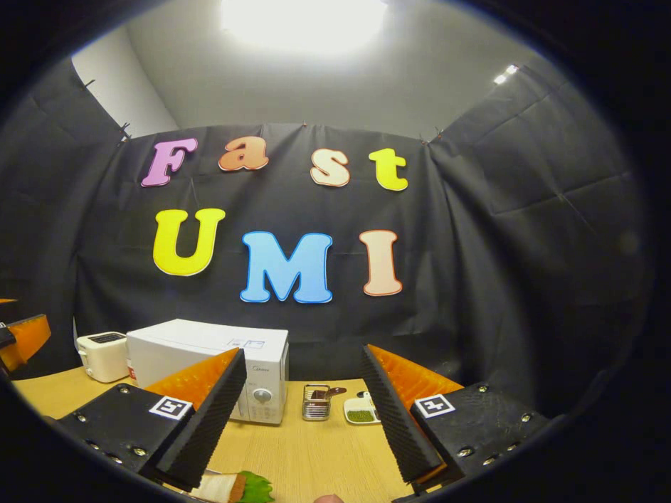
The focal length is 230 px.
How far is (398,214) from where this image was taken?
101.9cm

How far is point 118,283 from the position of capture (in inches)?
25.60

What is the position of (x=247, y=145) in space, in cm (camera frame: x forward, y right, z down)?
(94.3, -40.8, -59.2)

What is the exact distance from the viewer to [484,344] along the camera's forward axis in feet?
2.323

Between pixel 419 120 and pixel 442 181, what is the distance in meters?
1.685

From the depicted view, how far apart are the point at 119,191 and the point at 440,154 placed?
1741 mm

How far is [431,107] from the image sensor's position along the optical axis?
188.0 centimetres

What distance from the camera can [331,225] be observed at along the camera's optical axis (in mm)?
931

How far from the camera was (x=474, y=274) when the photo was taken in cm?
84.2

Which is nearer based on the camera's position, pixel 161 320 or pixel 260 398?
pixel 260 398

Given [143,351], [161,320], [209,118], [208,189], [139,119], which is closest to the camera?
[143,351]

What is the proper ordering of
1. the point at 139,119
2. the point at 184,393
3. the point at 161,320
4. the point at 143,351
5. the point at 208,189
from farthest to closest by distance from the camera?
the point at 139,119 > the point at 208,189 > the point at 161,320 > the point at 143,351 > the point at 184,393

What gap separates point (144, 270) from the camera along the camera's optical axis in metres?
0.703

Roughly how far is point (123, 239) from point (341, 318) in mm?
1049

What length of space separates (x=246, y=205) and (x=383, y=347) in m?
0.865

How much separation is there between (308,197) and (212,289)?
58.0 cm

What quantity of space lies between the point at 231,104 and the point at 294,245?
7.122 ft

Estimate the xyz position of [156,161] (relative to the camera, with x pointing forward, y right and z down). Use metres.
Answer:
(0.805, -0.878, -0.535)

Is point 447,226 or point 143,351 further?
point 447,226

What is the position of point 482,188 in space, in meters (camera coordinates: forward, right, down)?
(0.817, 0.654, -0.306)

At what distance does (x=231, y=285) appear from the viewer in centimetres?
78.3

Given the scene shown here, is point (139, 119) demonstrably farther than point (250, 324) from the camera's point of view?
Yes

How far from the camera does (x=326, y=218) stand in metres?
0.935
